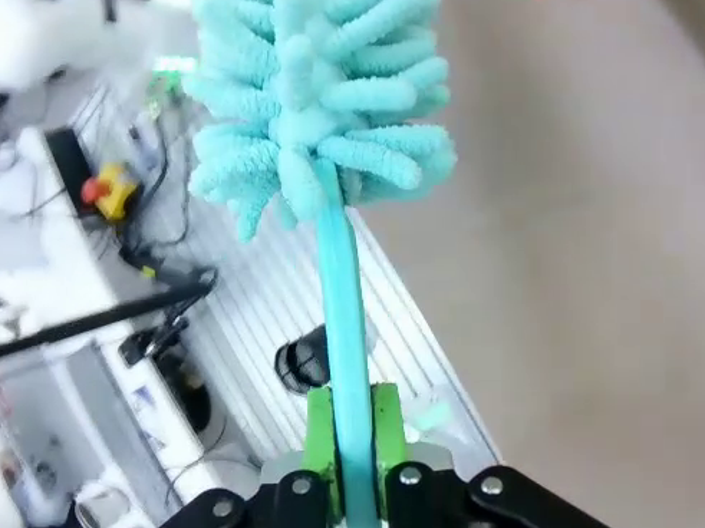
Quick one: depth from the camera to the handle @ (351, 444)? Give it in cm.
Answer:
The depth is 11.7 cm.
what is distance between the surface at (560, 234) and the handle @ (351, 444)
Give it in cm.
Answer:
The distance is about 40.3 cm.
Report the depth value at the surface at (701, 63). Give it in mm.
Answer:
Maybe 360 mm.
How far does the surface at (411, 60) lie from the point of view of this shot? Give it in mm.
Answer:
Close to 127 mm.
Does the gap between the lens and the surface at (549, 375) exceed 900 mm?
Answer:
no
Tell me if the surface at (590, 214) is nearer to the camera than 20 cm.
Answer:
no
